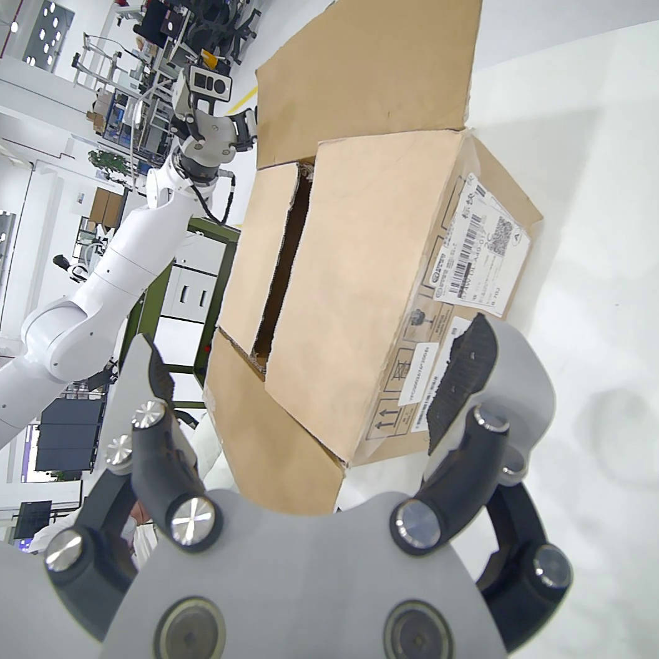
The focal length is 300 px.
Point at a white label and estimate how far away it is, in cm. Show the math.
Position in the image: (478, 243)
Edges: (459, 304), (502, 205)
Size in the image = √((502 - 459)² + (304 - 205)²) = 108 px
Real size ≈ 8.0 cm
Distance = focal length · real size / size in the image = 300 · 8.0 / 108 = 22.2 cm
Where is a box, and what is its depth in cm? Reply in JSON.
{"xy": [359, 250], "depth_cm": 22.1}
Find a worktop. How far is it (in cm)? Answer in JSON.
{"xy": [615, 188], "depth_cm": 22.3}
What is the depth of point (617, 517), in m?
0.194
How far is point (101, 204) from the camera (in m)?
1.567
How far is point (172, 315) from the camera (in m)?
1.911
